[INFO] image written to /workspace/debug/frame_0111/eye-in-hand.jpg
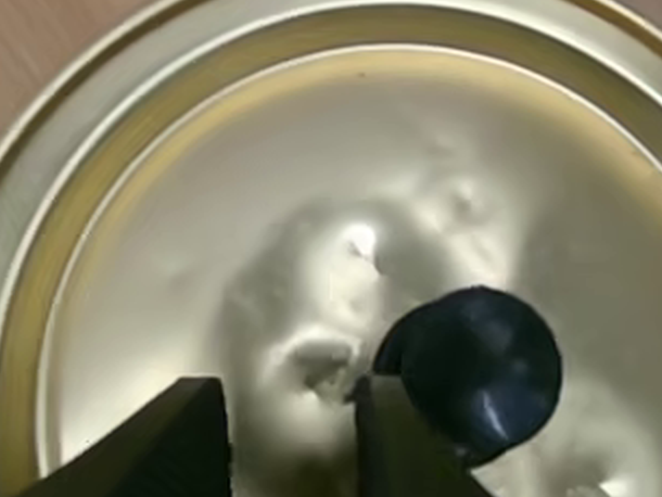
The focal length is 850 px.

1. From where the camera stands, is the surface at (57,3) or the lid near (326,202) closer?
the lid near (326,202)
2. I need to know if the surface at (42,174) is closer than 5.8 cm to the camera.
no
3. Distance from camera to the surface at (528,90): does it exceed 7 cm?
yes
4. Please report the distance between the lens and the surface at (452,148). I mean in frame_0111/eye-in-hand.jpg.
about 14.9 cm
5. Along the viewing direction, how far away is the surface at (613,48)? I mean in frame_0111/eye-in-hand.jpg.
about 14.4 cm
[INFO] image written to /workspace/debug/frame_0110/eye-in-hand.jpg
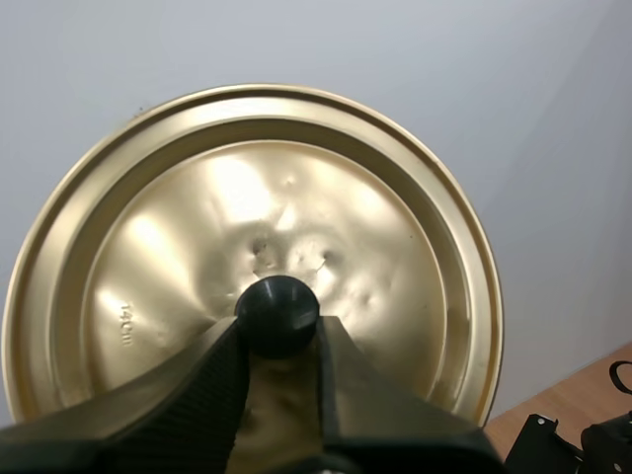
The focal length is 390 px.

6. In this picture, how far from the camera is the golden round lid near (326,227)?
about 15.2 cm
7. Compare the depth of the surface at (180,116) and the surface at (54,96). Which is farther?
the surface at (54,96)
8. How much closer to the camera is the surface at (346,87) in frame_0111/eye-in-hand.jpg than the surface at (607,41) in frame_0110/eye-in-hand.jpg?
39.3 cm
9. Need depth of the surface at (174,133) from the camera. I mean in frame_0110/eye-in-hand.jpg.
about 14.4 cm
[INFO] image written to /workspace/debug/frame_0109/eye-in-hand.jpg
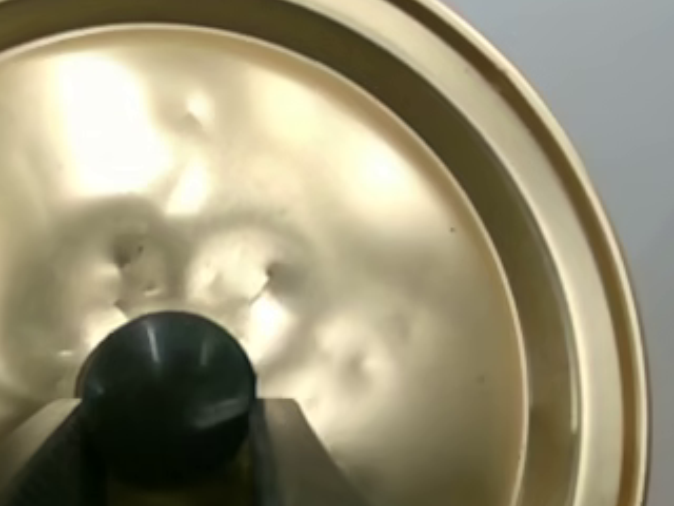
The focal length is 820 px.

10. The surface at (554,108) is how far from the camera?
about 51.3 cm
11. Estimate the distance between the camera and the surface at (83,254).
about 14.4 cm
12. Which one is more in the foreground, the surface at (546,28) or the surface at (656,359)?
the surface at (546,28)
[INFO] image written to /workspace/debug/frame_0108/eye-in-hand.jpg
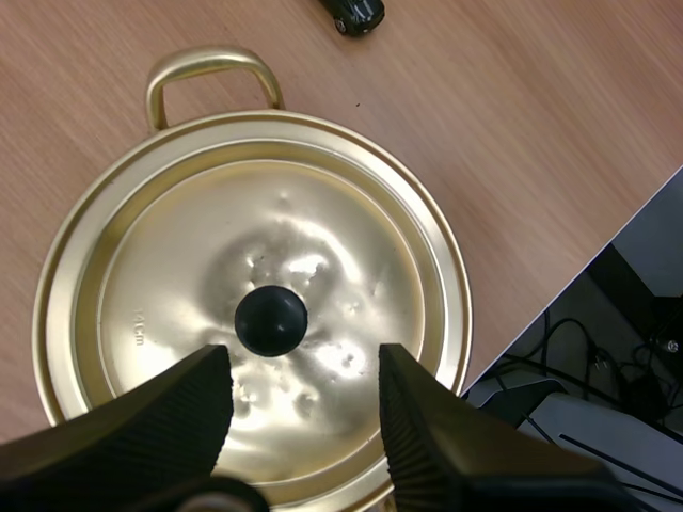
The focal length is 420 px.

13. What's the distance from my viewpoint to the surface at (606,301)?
about 105.9 cm
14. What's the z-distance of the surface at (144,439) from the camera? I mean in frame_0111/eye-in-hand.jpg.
about 10.2 cm
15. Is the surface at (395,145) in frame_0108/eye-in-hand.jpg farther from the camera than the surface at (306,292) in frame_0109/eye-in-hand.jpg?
yes
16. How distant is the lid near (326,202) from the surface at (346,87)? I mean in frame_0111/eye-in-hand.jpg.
about 2.1 cm
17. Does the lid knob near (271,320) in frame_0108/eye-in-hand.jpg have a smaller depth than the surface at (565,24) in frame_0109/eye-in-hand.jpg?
yes
